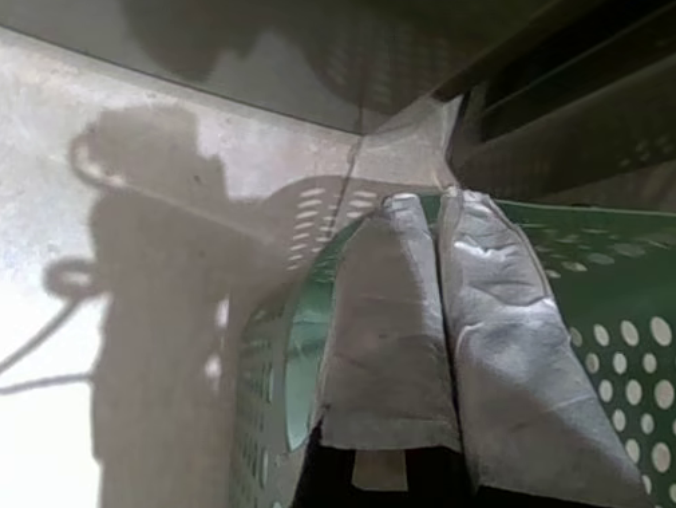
Prompt: Is it the point at x=279, y=266 or the point at x=667, y=323 that's closer to the camera?
Response: the point at x=667, y=323

Prompt: Compared to the point at x=342, y=56, how much farther from the lens is the point at x=56, y=409? A rough figure will do.
Response: 14 cm

Prompt: What distance is the point at x=540, y=174 from the camera at? A rough figure will do.
Response: 58 cm

Prompt: How far is the point at x=279, y=266 located from the point at x=205, y=451? A rough figure will do.
Response: 15 cm

Prompt: So how far away from us is the point at x=242, y=137 in this picture? A rough figure will do.
Response: 67 cm

